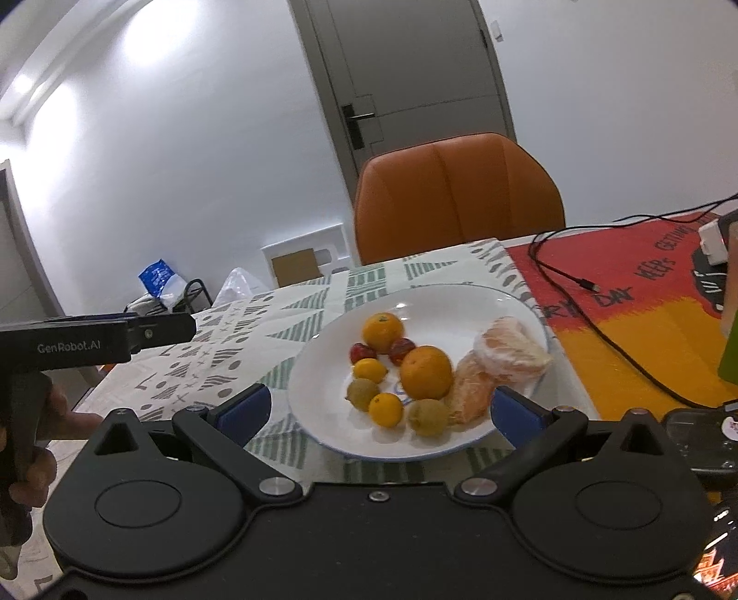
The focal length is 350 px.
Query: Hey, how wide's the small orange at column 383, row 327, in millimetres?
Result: 36 mm, roughly.
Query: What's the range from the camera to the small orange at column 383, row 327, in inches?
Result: 12.2 in.
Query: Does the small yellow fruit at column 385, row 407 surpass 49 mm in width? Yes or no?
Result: no
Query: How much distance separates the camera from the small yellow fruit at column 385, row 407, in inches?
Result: Estimated at 9.2 in.
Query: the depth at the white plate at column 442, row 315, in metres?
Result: Somewhere near 0.324 m.
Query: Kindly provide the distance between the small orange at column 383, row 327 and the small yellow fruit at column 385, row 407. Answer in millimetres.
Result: About 90 mm.
